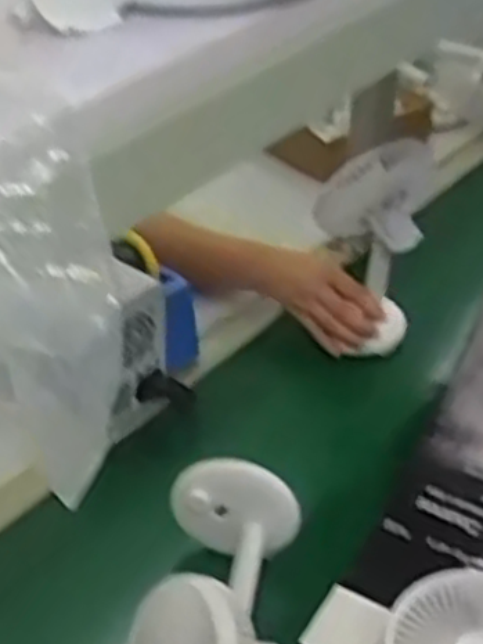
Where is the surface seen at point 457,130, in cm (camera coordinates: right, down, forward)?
(32.7, -28.6, 152.7)

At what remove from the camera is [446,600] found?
71.9 cm

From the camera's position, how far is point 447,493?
88.4cm

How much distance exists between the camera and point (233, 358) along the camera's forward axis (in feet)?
3.670

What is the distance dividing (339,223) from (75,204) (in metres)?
0.737

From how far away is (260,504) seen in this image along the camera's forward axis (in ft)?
2.680

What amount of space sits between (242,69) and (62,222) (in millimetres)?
160

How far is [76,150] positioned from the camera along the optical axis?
0.341m

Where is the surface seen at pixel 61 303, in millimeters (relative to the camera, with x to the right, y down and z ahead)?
(-60, -6, 314)

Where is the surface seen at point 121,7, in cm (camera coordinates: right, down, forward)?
(-5.3, -13.4, 42.7)

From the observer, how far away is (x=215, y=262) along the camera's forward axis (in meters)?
1.095

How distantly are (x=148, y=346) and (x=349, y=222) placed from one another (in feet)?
0.835

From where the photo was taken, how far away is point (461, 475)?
891mm

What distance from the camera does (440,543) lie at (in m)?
0.861

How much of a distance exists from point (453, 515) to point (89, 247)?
63.5 centimetres

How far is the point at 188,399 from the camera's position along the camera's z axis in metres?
1.029
